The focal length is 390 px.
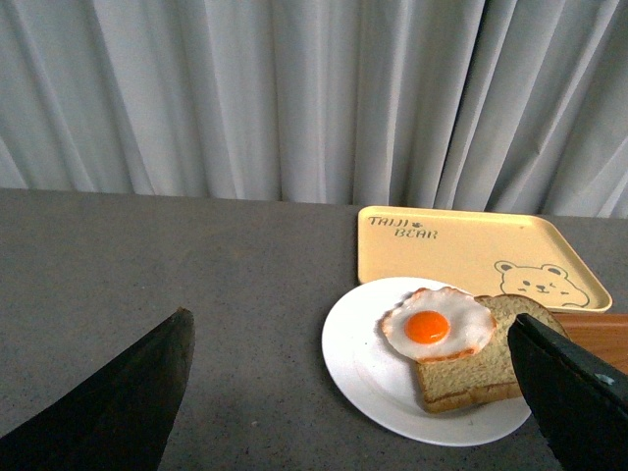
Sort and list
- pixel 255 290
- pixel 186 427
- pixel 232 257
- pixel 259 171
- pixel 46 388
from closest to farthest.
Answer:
pixel 186 427
pixel 46 388
pixel 255 290
pixel 232 257
pixel 259 171

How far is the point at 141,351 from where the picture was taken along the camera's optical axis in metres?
0.080

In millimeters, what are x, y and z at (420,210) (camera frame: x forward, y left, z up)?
(664, -181, 52)

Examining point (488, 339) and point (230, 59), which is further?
point (230, 59)

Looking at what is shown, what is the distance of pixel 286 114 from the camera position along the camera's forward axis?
2.017ft

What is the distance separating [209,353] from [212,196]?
37.7 cm

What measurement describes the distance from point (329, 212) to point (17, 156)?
56.9 cm

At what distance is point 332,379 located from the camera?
0.378 m

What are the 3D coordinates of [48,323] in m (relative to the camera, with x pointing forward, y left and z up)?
(0.444, 0.304, -0.094)

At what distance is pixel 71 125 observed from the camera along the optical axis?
646mm

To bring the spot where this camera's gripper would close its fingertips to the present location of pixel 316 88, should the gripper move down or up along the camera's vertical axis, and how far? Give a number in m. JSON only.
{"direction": "up", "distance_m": 0.250}

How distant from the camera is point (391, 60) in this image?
0.549 meters

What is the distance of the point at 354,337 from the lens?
1.339 feet

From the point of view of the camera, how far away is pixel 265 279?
0.515 meters

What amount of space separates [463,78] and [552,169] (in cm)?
24.9

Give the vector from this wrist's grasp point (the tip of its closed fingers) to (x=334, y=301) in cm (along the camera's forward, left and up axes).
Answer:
(37.5, -1.6, -5.2)

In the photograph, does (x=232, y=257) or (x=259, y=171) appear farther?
(x=259, y=171)

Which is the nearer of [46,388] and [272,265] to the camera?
[46,388]

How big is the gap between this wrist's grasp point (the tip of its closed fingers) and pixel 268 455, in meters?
0.265

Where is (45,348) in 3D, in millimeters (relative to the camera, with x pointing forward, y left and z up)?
(411, 284, -114)

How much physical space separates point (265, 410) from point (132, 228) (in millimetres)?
419

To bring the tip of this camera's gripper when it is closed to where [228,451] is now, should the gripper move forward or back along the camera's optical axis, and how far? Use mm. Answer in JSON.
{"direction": "forward", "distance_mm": 214}

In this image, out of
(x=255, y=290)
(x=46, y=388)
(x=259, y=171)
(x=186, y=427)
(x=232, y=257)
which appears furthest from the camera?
(x=259, y=171)

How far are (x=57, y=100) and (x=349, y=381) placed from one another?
24.59 inches

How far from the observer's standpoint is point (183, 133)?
66.3 cm

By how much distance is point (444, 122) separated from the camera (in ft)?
1.930

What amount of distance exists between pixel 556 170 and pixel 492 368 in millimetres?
474
